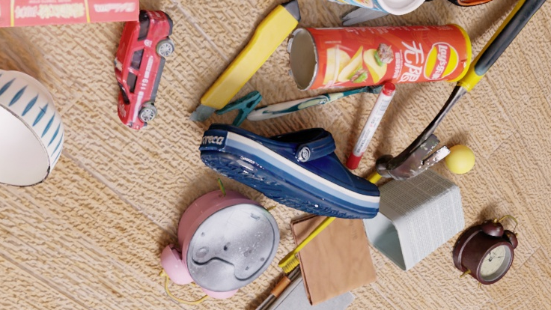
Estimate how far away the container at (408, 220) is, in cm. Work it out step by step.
Edge pixels: (370, 245), (454, 183)
Physical size across the line of sight ≈ 14.0 cm
Apparent size = √((454 − 370)² + (245 − 183)²) = 104 px
Focal length ≈ 690 px
Distance = focal length × physical size / apparent size = 690 × 14.0 / 104 = 92.9 cm
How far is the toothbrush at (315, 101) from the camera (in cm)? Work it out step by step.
Edge pixels: (246, 116), (382, 86)
Physical size across the line of sight ≈ 16.5 cm
Apparent size = √((382 − 246)² + (116 − 86)²) = 139 px
Distance = focal length × physical size / apparent size = 690 × 16.5 / 139 = 81.9 cm
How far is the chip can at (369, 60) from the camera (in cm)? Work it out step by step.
Edge pixels: (289, 59), (471, 54)
Physical size across the line of sight ≈ 21.1 cm
Apparent size = √((471 − 289)² + (59 − 54)²) = 182 px
Distance = focal length × physical size / apparent size = 690 × 21.1 / 182 = 80.0 cm
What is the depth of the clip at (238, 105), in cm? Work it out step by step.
Edge pixels: (217, 114), (257, 90)
Physical size across the line of sight ≈ 5.2 cm
Apparent size = √((257 − 217)² + (114 − 90)²) = 47 px
Distance = focal length × physical size / apparent size = 690 × 5.2 / 47 = 76.3 cm
